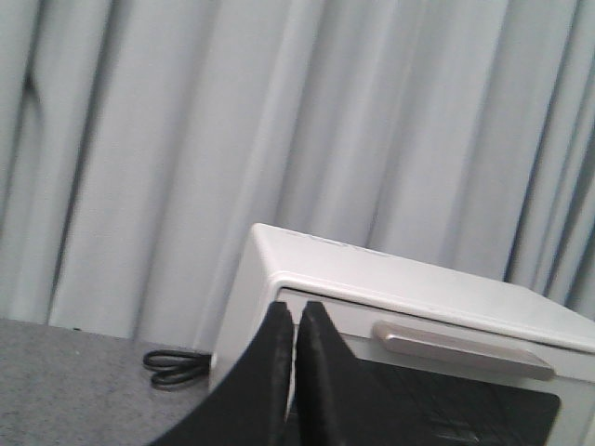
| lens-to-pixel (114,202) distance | 0.58 m |
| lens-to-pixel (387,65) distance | 0.64 m |
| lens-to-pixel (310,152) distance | 0.66 m |
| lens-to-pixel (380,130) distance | 0.66 m |
